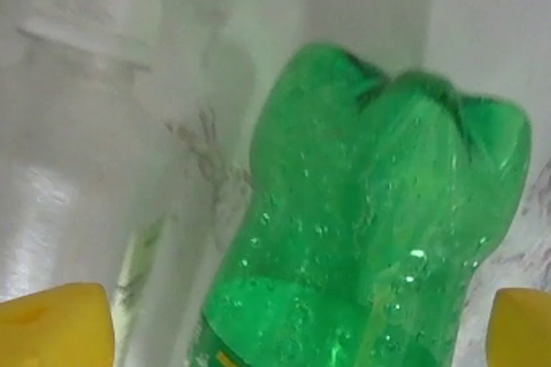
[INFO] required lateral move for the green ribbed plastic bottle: Right
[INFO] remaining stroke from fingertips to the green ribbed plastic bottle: 0.030 meters
